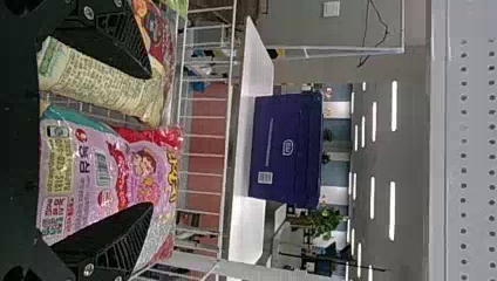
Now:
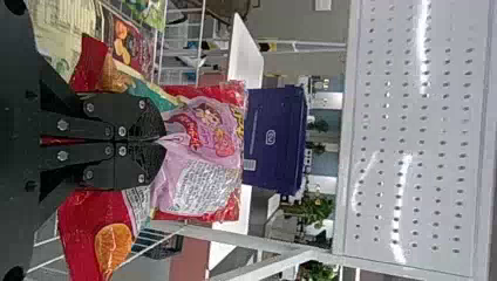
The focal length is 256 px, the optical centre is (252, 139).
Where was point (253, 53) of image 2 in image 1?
[265, 59]
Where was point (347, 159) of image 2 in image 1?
[441, 170]
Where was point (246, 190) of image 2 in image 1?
[259, 204]
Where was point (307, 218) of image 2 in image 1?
[315, 229]
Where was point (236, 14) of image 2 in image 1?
[248, 18]
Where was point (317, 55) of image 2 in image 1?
[326, 61]
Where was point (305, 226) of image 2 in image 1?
[312, 238]
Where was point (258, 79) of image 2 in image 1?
[270, 86]
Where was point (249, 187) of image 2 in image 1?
[262, 202]
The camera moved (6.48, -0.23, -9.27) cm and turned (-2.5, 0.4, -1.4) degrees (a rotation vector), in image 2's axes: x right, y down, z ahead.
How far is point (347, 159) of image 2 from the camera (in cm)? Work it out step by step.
Same point in image 1: (441, 170)
Lens distortion: small
Without the rotation = (441, 170) rotated by (2.5, -0.4, 1.4) degrees = (437, 163)
Shift in x = 437 - 347 = 90 px
Pixels from centre = 437 - 252 = 185 px
Depth = (focal length * move right - pixels from centre * move ahead) / shift = (256 * 6.48 - 185 * (-9.27)) / 90 = (1658.88 - (-1714.95)) / 90 = 3373.83 / 90 = 37.5 cm
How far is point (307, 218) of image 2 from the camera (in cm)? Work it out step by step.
Same point in image 1: (315, 229)
Lens distortion: small
Without the rotation = (315, 229) rotated by (2.5, -0.4, 1.4) degrees = (310, 218)
Shift in x = 310 - 307 = 3 px, too small to triangulate
Depth by eye ~ 800.6 cm
